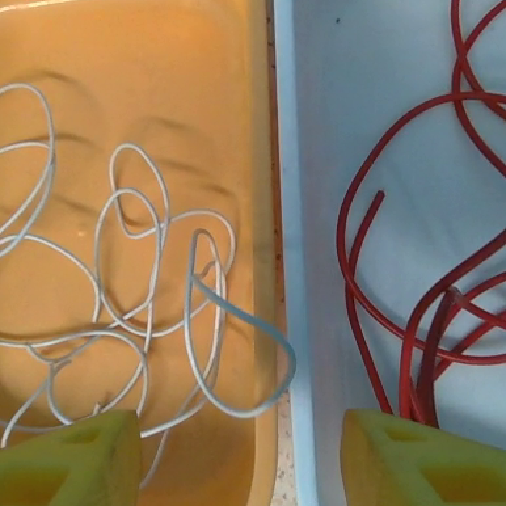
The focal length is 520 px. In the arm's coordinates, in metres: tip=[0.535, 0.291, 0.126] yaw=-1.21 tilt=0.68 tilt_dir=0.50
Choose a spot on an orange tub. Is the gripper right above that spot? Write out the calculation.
Orange tub: at (135, 22)
Spot straight below the gripper: (257, 413)
Offset right in the image ~ -0.055 m
Offset up in the image ~ 0.158 m
Image right, in the arm's axes = (cos(yaw), sin(yaw)) = (cos(-1.21), sin(-1.21)) = (0.353, -0.936)
Image up, in the arm's axes = (-sin(yaw), cos(yaw)) = (0.936, 0.353)
Move = offset right * image right + offset up * image up = -0.055 * (0.353, -0.936) + 0.158 * (0.936, 0.353) = (0.128, 0.107) m
Goal = tip + move = (0.535, 0.291) + (0.128, 0.107) = (0.663, 0.398) m
Distance to move = sqrt(0.128**2 + 0.107**2) = 0.167 m
Lined up (within 0.02 m)? 0.167 >= 0.02, so no
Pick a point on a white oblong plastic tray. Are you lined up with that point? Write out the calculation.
White oblong plastic tray: at (359, 3)
Spot straight below the gripper: (257, 413)
Offset right in the image ~ 0.041 m
Offset up in the image ~ 0.154 m
Image right, in the arm's axes = (cos(yaw), sin(yaw)) = (cos(-1.21), sin(-1.21)) = (0.353, -0.936)
Image up, in the arm's axes = (-sin(yaw), cos(yaw)) = (0.936, 0.353)
Move = offset right * image right + offset up * image up = 0.041 * (0.353, -0.936) + 0.154 * (0.936, 0.353) = (0.159, 0.016) m
Goal = tip + move = (0.535, 0.291) + (0.159, 0.016) = (0.694, 0.307) m
Distance to move = sqrt(0.159**2 + 0.016**2) = 0.160 m
Lined up (within 0.02 m)? 0.160 >= 0.02, so no
